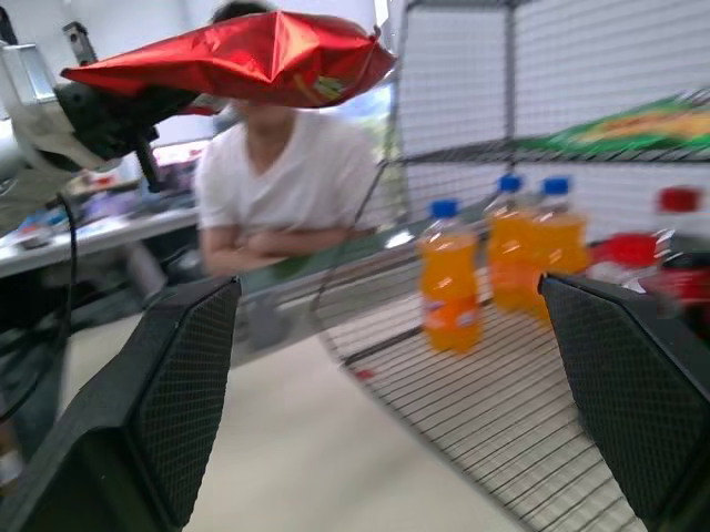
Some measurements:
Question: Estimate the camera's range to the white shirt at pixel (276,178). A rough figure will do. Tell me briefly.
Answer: Depth: 958 mm.

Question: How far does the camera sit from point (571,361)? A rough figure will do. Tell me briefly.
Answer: Around 91 mm.

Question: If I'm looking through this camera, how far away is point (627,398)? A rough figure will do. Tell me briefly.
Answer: Depth: 72 mm.

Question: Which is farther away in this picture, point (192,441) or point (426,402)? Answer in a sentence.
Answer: The more distant is point (426,402).

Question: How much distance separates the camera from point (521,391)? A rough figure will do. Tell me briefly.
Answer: Depth: 391 mm.

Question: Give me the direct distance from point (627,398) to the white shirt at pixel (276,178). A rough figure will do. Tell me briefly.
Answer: About 934 mm, straight-line.

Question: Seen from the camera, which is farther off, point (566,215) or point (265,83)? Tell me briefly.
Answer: Farther: point (566,215)

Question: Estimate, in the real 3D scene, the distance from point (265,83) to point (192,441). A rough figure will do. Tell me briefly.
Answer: Roughly 217 mm in a straight line.

